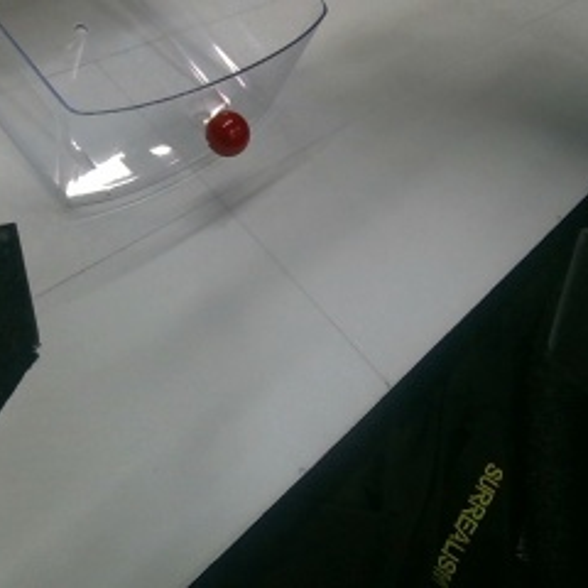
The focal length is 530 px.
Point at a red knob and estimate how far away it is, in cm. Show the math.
Pixel: (226, 128)
Endpoints: (227, 111), (227, 155)
Apparent size = 155 - 111 = 44 px
Real size ~ 1.6 cm
Distance = focal length * real size / apparent size = 530 * 1.6 / 44 = 19.3 cm
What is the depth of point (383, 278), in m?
0.231
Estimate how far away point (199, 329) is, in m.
0.198
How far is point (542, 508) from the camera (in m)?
0.237
